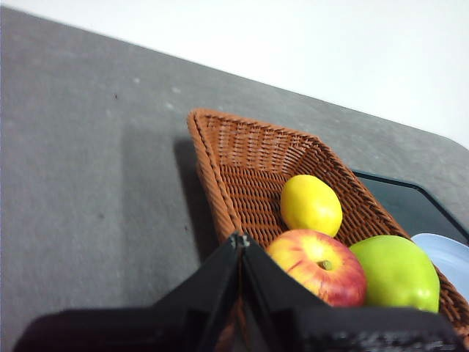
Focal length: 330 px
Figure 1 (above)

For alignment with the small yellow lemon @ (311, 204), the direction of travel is right.
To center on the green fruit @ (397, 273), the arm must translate right.
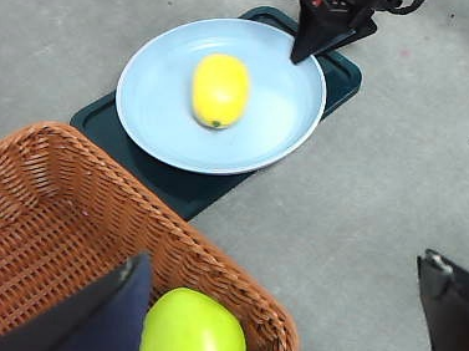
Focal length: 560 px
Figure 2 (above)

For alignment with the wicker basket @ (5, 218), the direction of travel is left.
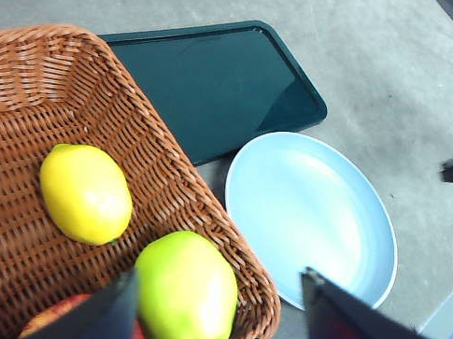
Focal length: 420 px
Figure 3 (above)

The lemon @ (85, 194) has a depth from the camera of 287 mm.
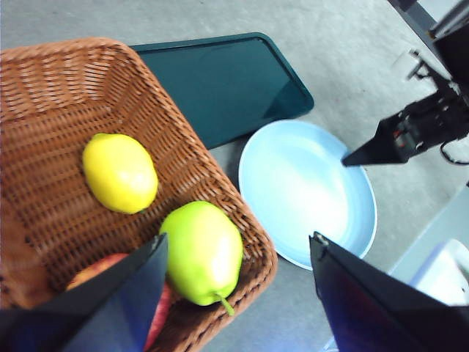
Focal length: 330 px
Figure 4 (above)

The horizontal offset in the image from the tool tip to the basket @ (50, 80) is 185 mm left.
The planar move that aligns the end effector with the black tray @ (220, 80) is 29 mm left and 33 mm up.
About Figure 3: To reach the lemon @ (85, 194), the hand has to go left.
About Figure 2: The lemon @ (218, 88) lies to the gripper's left.
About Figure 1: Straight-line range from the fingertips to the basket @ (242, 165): 302 mm.
